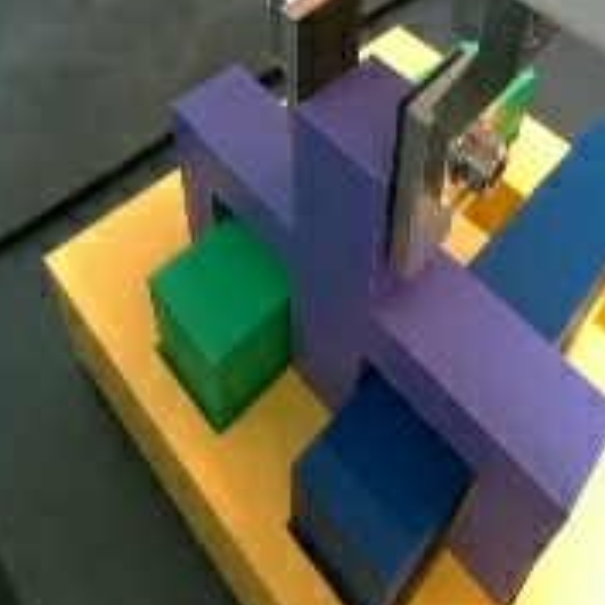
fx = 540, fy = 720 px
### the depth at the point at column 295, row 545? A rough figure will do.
17 centimeters

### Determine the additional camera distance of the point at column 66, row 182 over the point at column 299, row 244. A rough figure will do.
15 centimeters

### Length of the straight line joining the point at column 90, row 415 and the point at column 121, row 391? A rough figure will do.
5 centimeters

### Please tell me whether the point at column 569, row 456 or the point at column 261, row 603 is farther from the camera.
the point at column 261, row 603

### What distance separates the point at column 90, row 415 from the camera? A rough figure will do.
25 centimeters

